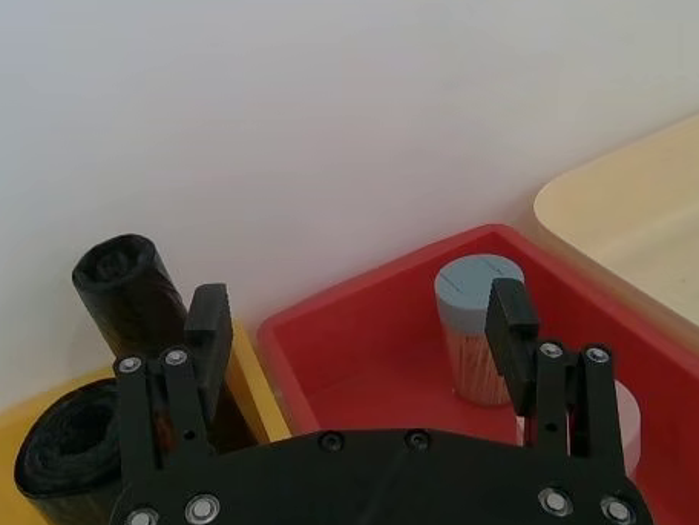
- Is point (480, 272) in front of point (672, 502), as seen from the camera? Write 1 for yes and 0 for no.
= 0
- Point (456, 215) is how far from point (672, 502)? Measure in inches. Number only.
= 8.6
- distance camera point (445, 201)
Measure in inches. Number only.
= 16.7
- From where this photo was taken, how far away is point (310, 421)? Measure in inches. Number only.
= 12.8
